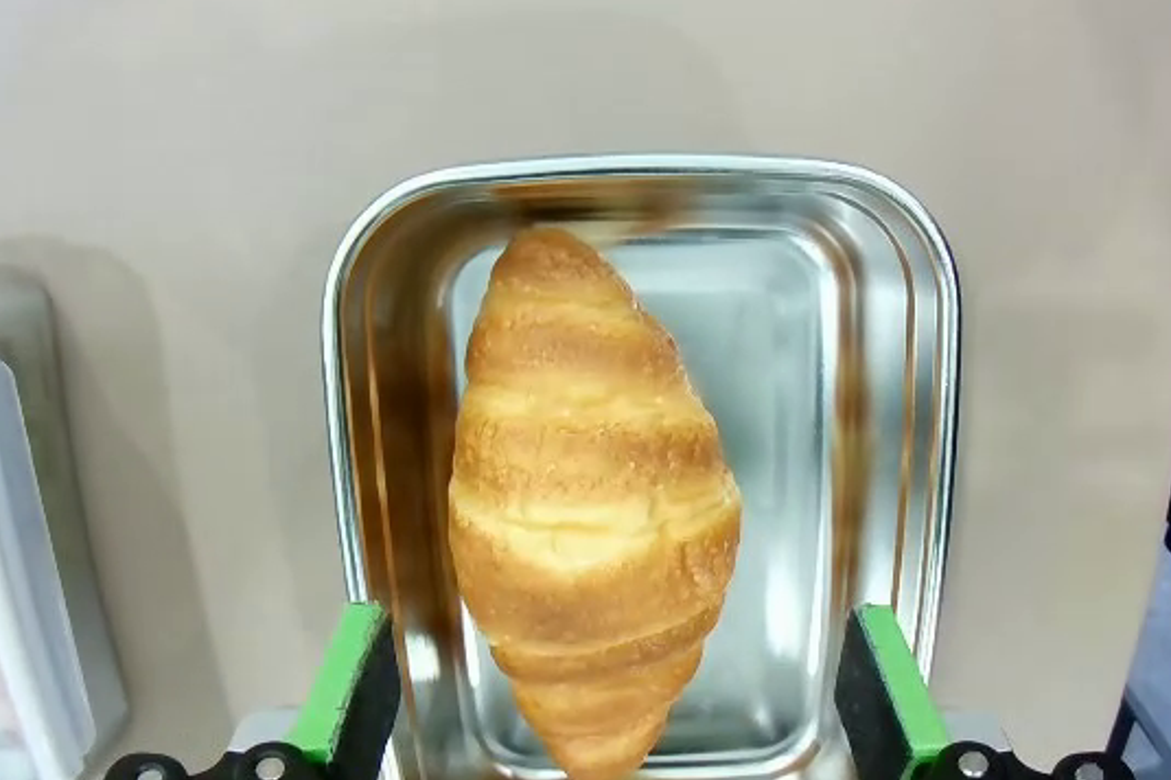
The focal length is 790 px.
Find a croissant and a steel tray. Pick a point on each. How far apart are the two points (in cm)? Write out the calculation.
Croissant: at (589, 494), depth ≈ 16.2 cm
Steel tray: at (898, 299), depth ≈ 16.8 cm
Difference across the image ≈ 8.0 cm
Depth difference = 16.8 − 16.2 = 0.6 cm
Distance = √(difference across the image² + depth difference²) = √(8.0² + 0.6²) = 8.0 cm
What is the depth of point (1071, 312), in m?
0.20
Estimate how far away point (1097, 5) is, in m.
0.18
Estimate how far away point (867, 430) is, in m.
0.19
